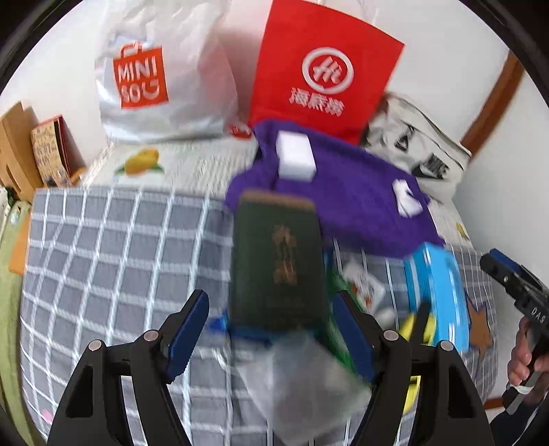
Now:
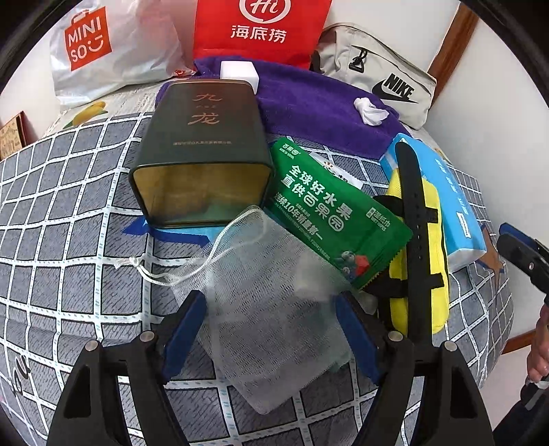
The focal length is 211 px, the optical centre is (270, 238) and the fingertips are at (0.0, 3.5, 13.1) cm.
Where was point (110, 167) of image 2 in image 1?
[184, 261]
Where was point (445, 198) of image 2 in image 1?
[444, 312]
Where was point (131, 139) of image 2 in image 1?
[201, 235]
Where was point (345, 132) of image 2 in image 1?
[383, 233]
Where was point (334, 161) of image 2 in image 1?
[367, 269]
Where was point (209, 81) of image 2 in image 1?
[281, 204]
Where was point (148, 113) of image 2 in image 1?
[213, 200]
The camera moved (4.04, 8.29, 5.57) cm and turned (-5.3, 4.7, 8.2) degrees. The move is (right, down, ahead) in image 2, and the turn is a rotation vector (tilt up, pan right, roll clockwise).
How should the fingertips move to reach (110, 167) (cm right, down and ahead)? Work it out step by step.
Same point in image 1: (184, 261)
Lens distortion: too large to triangulate
Depth ≈ 13.8 cm
Right of the camera ≈ -14.0 cm
Down from the camera ≈ -6.2 cm
From the fingertips = (right, down, depth) - fingertips = (-14.0, -6.2, 13.8) - (0.0, 3.5, 13.1) = (-14.0, -9.7, 0.7) cm
Would the fingertips close on that exact spot? no
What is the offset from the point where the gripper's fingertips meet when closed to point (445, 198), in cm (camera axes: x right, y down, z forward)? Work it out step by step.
Same point in image 1: (444, 312)
Lens distortion: too large to triangulate
Depth ≈ 14.8 cm
Right of the camera ≈ 16.9 cm
Down from the camera ≈ -3.9 cm
From the fingertips = (right, down, depth) - fingertips = (16.9, -3.9, 14.8) - (0.0, 3.5, 13.1) = (16.9, -7.4, 1.7) cm
Would the fingertips close on that exact spot? no
